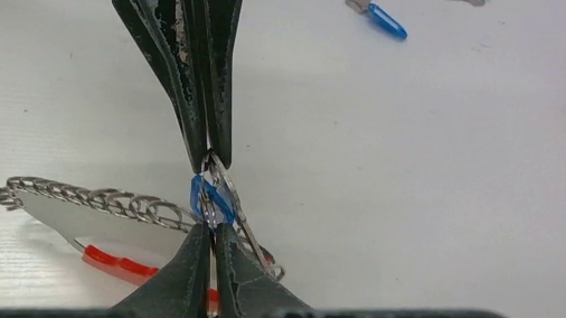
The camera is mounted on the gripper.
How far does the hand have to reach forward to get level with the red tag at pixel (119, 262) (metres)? 0.042 metres
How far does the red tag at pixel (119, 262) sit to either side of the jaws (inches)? left 2.2 inches
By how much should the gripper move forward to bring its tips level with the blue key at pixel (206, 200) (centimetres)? 0.6 centimetres
